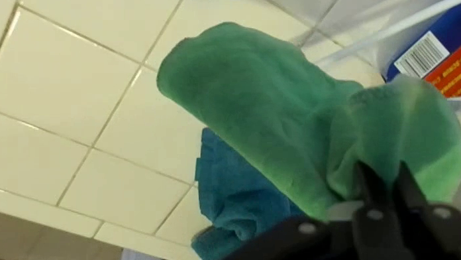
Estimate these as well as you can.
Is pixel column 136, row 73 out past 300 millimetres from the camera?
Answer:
yes
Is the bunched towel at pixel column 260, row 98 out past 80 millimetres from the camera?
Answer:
yes
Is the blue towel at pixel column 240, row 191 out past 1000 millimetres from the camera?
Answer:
no
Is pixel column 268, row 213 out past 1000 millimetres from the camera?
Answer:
no
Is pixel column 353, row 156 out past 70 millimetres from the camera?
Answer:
yes
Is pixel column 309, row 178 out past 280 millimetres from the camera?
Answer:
no
